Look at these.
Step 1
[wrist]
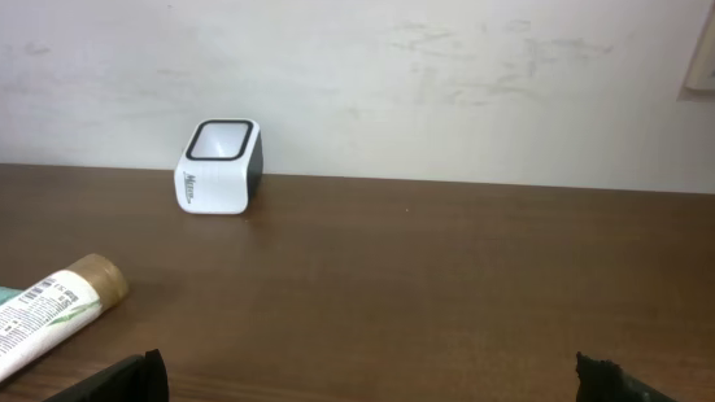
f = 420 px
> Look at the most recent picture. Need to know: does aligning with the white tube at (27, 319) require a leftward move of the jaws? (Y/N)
Y
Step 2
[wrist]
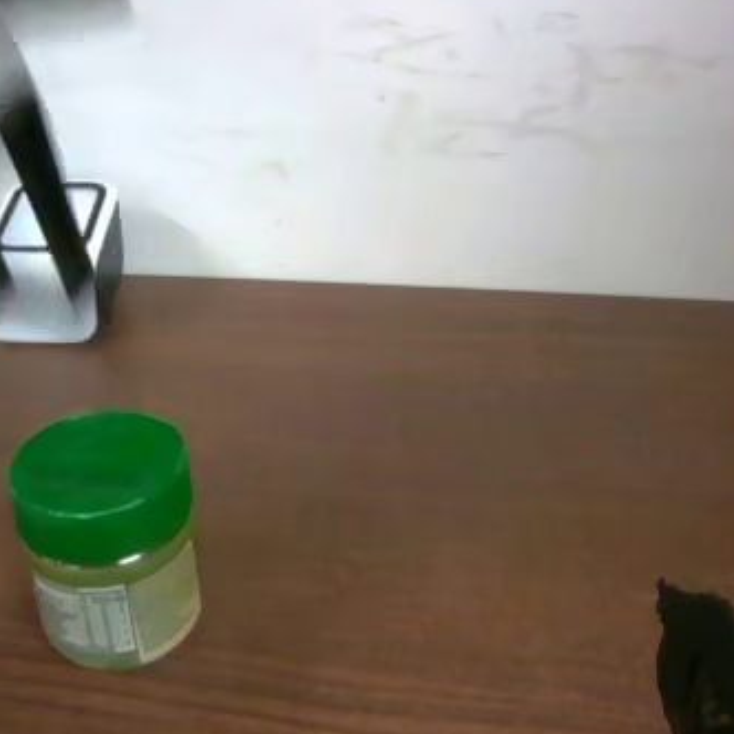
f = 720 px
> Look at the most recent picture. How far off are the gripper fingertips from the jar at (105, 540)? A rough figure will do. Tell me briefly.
17 cm in a straight line.
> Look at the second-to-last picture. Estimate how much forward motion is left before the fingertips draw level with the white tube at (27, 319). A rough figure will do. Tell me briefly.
18 cm forward.
